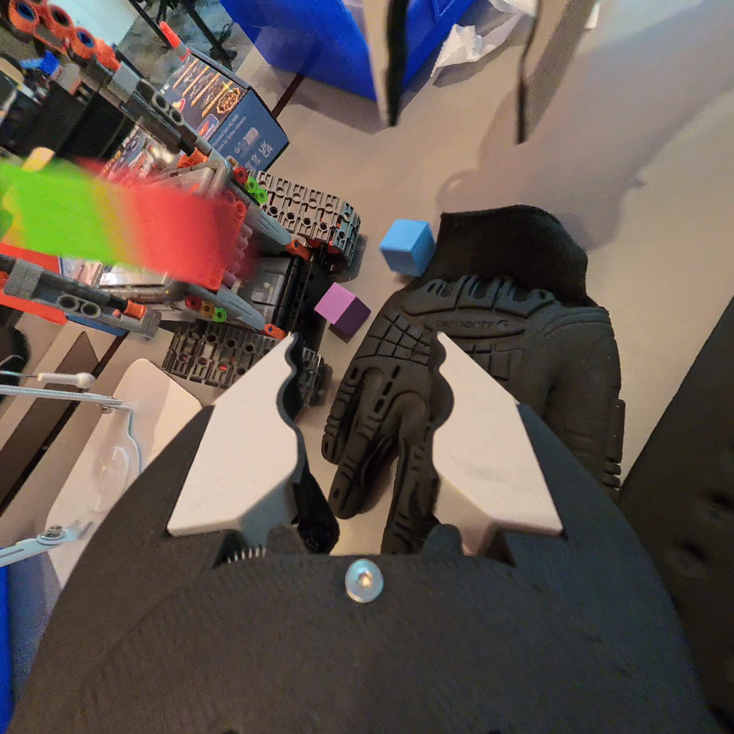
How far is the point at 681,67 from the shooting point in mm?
184

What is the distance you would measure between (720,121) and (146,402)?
48.4 centimetres

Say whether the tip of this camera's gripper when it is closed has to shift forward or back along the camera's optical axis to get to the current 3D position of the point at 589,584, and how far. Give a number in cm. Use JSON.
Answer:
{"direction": "back", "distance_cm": 10.0}

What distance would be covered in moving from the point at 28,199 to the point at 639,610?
190 millimetres

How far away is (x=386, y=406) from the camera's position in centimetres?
17.6

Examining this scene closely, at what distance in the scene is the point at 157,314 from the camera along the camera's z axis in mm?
170

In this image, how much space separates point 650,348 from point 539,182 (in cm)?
12.7

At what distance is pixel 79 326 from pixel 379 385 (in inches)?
20.68

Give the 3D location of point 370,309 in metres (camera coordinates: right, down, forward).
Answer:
(0.002, -0.044, 0.233)

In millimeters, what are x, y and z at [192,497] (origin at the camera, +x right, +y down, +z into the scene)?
(-37, 28, 66)

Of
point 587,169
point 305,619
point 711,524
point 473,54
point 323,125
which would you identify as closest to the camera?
point 305,619

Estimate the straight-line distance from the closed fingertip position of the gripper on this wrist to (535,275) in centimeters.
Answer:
10.2

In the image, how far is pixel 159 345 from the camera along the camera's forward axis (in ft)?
1.15

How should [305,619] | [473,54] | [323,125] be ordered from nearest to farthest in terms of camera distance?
[305,619] → [473,54] → [323,125]

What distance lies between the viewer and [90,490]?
0.32m

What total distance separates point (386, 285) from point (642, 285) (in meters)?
0.15

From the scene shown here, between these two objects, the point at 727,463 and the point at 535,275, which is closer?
the point at 727,463

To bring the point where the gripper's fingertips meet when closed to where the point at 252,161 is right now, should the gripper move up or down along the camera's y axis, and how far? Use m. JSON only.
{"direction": "up", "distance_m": 0.211}

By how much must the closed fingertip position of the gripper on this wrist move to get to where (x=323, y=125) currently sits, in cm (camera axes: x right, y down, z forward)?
(-4.6, -24.2, 17.7)

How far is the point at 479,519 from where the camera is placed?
0.06 metres

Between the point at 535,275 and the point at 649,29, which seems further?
the point at 649,29

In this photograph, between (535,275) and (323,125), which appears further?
(323,125)

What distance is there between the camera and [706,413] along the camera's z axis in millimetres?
128

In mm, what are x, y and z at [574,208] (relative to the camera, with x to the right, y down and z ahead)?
(127, -97, 189)

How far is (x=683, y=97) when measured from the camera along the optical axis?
17.9cm

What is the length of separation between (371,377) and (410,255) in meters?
0.08

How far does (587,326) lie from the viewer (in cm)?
15.1
